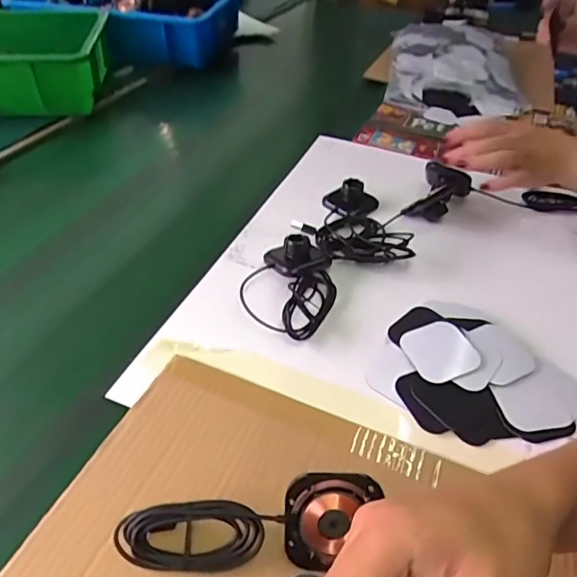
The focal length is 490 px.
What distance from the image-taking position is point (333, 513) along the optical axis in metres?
0.301

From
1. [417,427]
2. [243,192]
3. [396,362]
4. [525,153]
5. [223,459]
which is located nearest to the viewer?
[223,459]

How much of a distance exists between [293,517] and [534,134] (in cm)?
45.7

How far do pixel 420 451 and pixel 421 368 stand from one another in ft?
0.247

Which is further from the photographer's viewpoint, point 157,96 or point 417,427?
point 157,96

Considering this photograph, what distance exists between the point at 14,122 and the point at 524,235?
73.8 cm

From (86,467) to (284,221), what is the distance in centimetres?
32.3

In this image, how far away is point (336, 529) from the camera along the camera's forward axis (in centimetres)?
30.2

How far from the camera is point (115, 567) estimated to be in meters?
0.298

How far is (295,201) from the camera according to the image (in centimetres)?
91.0

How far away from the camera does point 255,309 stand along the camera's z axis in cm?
44.7

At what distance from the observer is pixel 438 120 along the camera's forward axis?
828 millimetres

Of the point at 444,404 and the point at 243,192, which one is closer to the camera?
the point at 444,404

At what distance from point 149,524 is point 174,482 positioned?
38 mm

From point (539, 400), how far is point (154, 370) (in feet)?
1.049

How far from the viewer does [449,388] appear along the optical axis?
0.407 m

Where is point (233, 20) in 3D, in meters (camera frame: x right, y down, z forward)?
(-0.122, -0.600, 1.108)

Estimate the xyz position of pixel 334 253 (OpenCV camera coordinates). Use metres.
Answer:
(0.049, -0.038, 0.532)

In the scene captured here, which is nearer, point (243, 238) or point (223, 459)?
point (223, 459)

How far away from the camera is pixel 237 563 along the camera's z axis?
0.299 m

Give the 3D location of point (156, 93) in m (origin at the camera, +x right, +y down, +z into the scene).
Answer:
(-0.274, -0.406, 1.031)

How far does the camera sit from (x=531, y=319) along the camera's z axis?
19.83 inches

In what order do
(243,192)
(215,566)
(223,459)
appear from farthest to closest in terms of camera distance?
(243,192) > (223,459) > (215,566)
